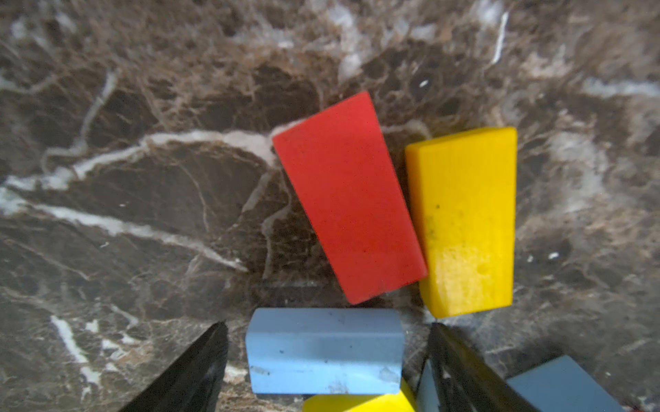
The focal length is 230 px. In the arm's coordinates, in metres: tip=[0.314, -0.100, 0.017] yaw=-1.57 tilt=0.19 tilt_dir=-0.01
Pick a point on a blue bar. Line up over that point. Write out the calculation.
Blue bar: at (323, 351)
Where the gripper would land: (328, 335)
Error right in the image ≈ -0.001 m
Error up in the image ≈ 0.000 m
Image right, in the arm's axes = (cos(yaw), sin(yaw)) = (cos(-1.57), sin(-1.57)) = (0.001, -1.000)
Image up, in the arm's axes = (-sin(yaw), cos(yaw)) = (1.000, 0.001)
Move = error right × image right + error up × image up = -0.001 × (0.001, -1.000) + 0.000 × (1.000, 0.001) = (0.000, 0.001) m
Goal = tip + move = (0.314, -0.100) + (0.000, 0.001) = (0.314, -0.099) m
Distance to move = √(0.000² + 0.001²) = 0.001 m
Lined up before moving (within 0.02 m)? 0.001 < 0.02, so yes
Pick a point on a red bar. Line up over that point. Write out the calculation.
Red bar: at (348, 196)
Where the gripper would land: (328, 335)
Error right in the image ≈ 0.007 m
Error up in the image ≈ 0.057 m
Image right, in the arm's axes = (cos(yaw), sin(yaw)) = (cos(-1.57), sin(-1.57)) = (0.001, -1.000)
Image up, in the arm's axes = (-sin(yaw), cos(yaw)) = (1.000, 0.001)
Move = error right × image right + error up × image up = 0.007 × (0.001, -1.000) + 0.057 × (1.000, 0.001) = (0.057, -0.007) m
Goal = tip + move = (0.314, -0.100) + (0.057, -0.007) = (0.371, -0.107) m
Distance to move = √(0.057² + (-0.007)²) = 0.057 m
Lined up before moving (within 0.02 m)? 0.057 ≥ 0.02, so no
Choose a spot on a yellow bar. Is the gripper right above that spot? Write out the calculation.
Yellow bar: at (464, 221)
Where the gripper would land: (328, 335)
Error right in the image ≈ 0.044 m
Error up in the image ≈ 0.050 m
Image right, in the arm's axes = (cos(yaw), sin(yaw)) = (cos(-1.57), sin(-1.57)) = (0.001, -1.000)
Image up, in the arm's axes = (-sin(yaw), cos(yaw)) = (1.000, 0.001)
Move = error right × image right + error up × image up = 0.044 × (0.001, -1.000) + 0.050 × (1.000, 0.001) = (0.050, -0.044) m
Goal = tip + move = (0.314, -0.100) + (0.050, -0.044) = (0.364, -0.144) m
Distance to move = √(0.050² + (-0.044)²) = 0.067 m
Lined up (within 0.02 m)? 0.067 ≥ 0.02, so no
